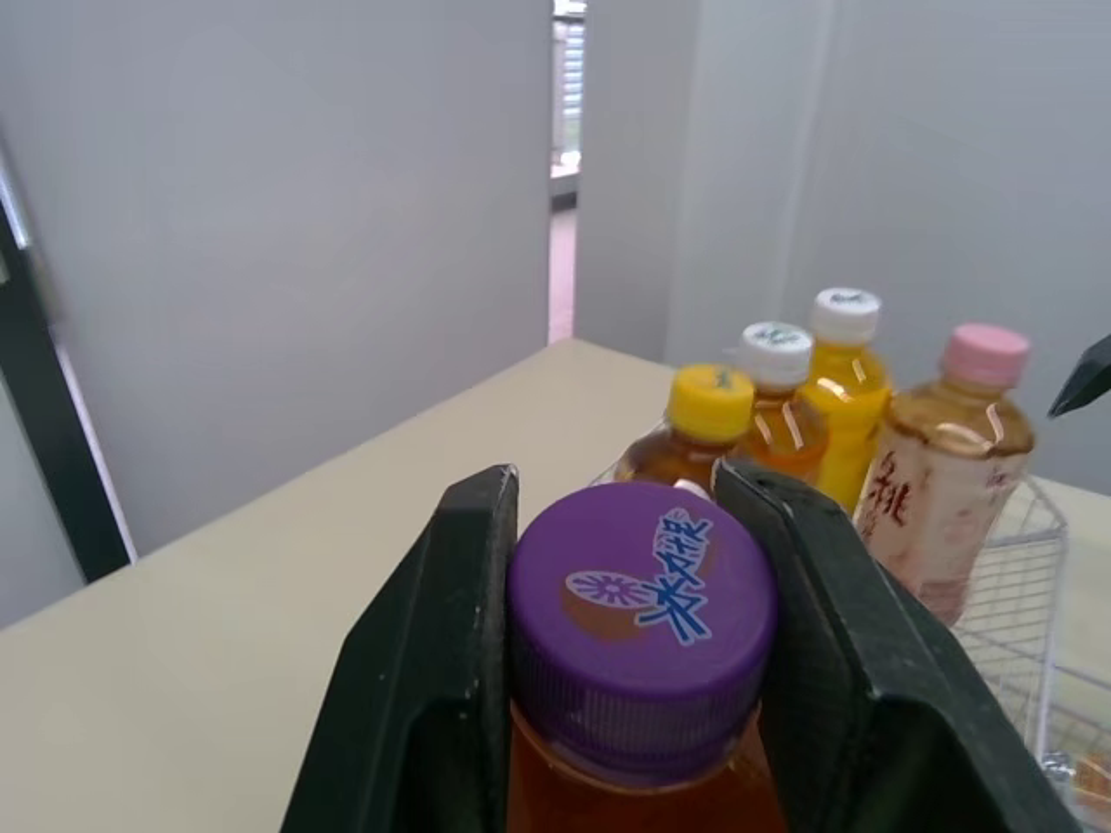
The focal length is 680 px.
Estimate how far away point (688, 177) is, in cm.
90.5
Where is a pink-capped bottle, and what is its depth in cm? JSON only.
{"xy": [955, 441], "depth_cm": 28.5}
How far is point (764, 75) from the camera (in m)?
0.90
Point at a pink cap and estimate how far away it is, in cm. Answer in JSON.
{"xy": [985, 354], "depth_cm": 28.4}
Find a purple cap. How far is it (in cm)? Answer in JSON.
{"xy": [643, 590], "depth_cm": 7.5}
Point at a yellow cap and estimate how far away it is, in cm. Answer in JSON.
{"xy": [712, 394], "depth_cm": 25.2}
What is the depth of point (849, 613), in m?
0.06
